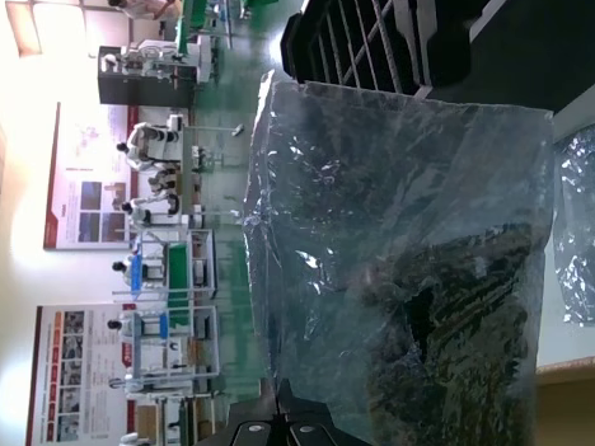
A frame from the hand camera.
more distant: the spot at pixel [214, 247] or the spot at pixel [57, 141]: the spot at pixel [57, 141]
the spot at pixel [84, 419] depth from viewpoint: 643 centimetres
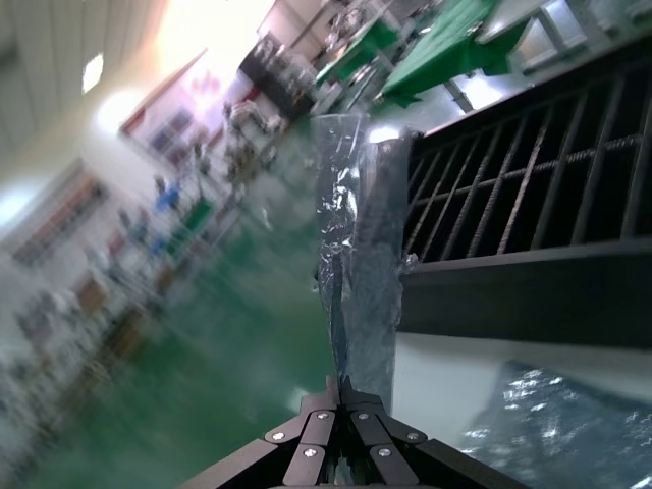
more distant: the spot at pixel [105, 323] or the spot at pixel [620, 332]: the spot at pixel [105, 323]
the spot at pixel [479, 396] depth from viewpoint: 48 centimetres
